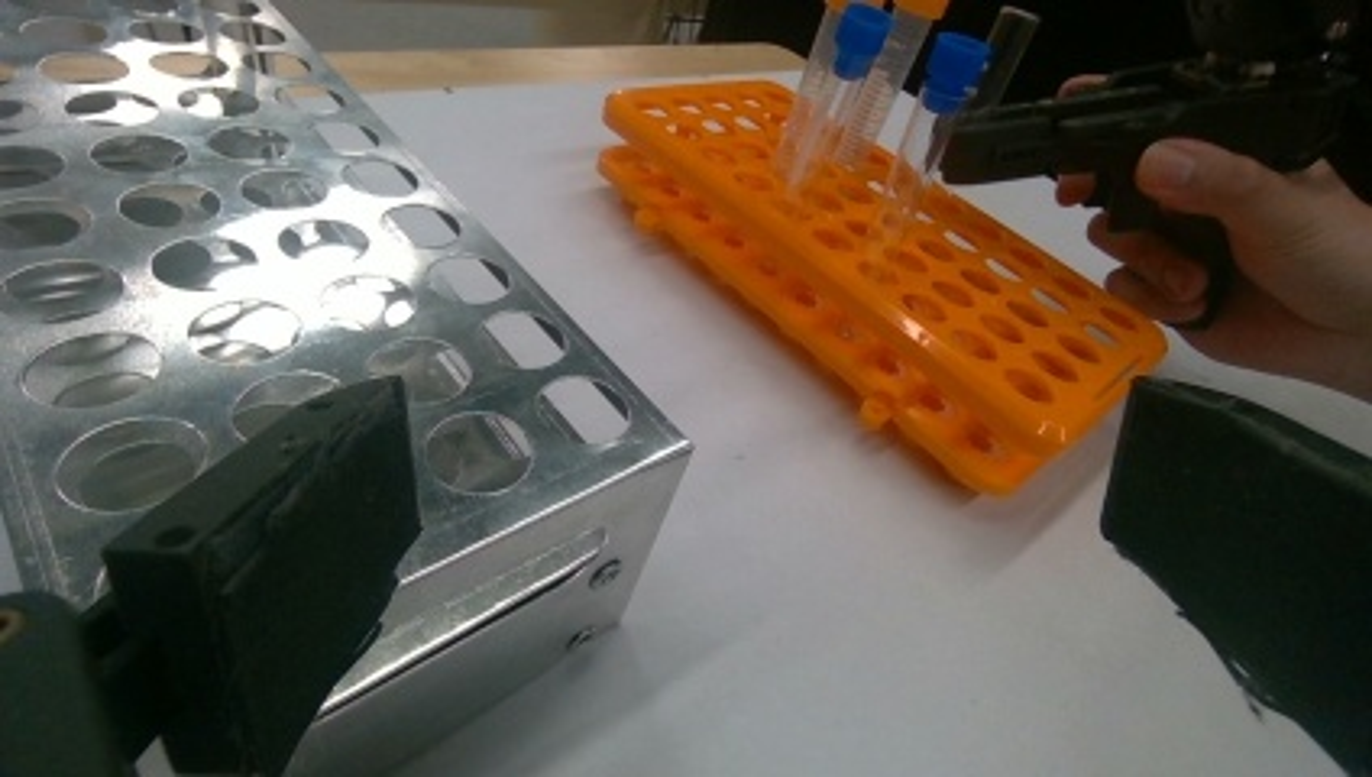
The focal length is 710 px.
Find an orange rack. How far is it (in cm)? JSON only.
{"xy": [988, 351], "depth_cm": 24.9}
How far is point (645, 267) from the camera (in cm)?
31.7
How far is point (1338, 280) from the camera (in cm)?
26.0
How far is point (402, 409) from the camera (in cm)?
8.4
